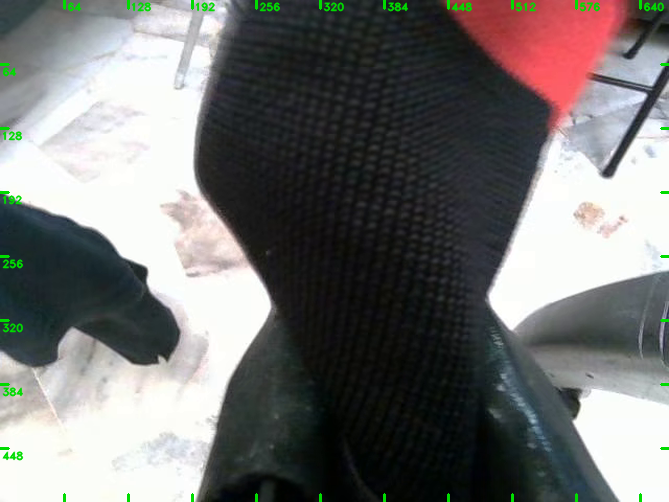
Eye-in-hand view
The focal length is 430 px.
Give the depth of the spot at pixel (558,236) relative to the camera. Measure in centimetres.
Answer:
96.3
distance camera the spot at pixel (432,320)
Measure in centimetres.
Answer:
5.4
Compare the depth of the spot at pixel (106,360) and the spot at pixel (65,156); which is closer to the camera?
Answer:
spot at pixel (106,360)
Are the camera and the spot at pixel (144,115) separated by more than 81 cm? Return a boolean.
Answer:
true
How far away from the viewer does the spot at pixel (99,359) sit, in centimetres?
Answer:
83.8
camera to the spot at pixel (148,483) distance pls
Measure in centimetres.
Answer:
73.5
